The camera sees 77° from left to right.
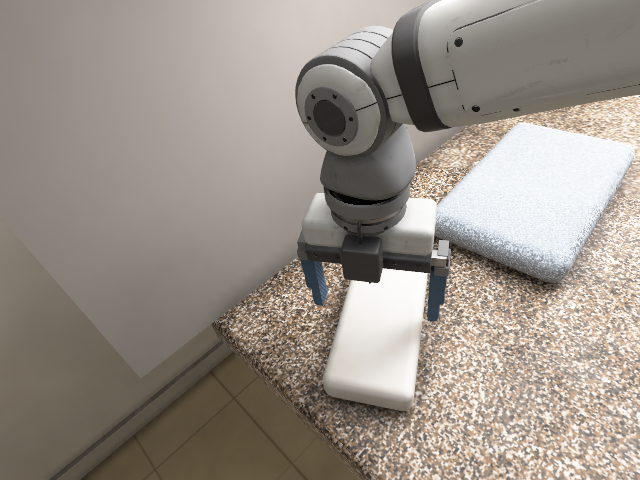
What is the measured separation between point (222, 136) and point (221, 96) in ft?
0.127

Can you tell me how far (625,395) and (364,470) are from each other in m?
0.256

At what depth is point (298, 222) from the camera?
54.7 centimetres

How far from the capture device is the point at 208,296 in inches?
19.18

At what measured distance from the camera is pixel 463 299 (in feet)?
1.594

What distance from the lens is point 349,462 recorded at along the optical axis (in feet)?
1.259

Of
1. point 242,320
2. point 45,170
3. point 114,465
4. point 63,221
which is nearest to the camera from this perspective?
point 45,170

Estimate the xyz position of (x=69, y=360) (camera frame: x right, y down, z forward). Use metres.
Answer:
(-0.700, 0.337, 1.132)

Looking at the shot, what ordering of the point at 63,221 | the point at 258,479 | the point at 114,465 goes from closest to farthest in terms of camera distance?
the point at 63,221 < the point at 258,479 < the point at 114,465

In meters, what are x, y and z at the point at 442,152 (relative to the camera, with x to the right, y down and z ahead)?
(0.218, -0.156, 0.722)

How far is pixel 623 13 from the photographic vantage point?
15.4cm

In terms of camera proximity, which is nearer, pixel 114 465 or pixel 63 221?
pixel 63 221

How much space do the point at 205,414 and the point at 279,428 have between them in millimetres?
277

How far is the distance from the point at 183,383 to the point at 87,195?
1.297m

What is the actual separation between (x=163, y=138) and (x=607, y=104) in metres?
0.809

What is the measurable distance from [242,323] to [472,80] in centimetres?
39.3

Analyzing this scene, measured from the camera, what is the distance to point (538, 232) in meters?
0.488

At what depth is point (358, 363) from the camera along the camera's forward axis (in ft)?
1.327

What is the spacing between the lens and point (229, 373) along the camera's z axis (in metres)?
1.531

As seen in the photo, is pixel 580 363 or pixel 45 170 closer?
pixel 45 170

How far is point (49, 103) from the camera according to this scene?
11.59 inches

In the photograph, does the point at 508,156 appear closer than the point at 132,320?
No

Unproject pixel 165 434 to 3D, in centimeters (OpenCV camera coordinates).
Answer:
(-53.1, 66.8, 139.2)
